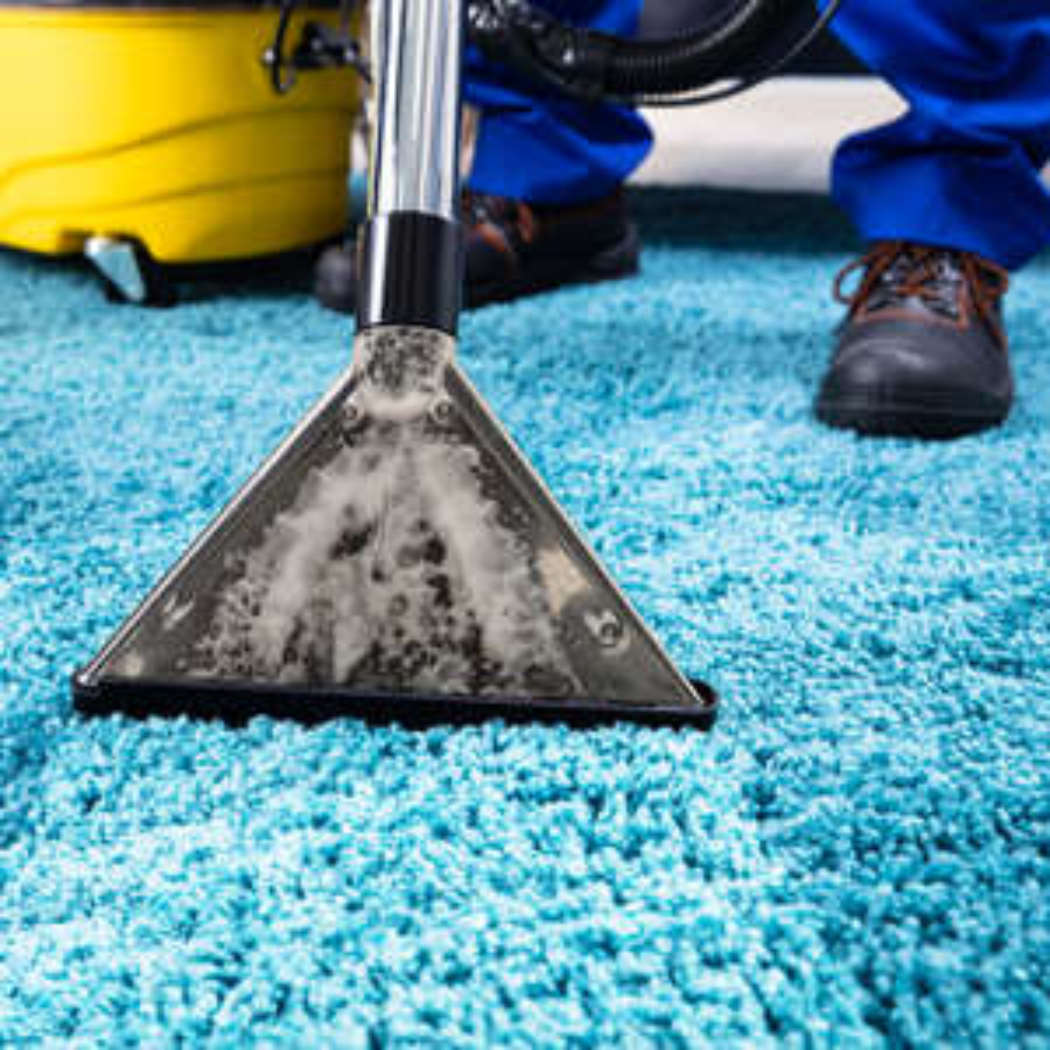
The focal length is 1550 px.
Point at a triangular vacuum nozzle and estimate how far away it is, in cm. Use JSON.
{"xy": [390, 579], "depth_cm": 55.3}
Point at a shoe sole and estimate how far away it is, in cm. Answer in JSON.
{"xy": [908, 418], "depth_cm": 82.1}
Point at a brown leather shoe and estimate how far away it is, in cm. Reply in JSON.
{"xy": [516, 250], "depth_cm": 108.0}
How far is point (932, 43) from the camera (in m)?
0.853
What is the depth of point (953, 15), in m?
0.846
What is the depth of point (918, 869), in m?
0.504
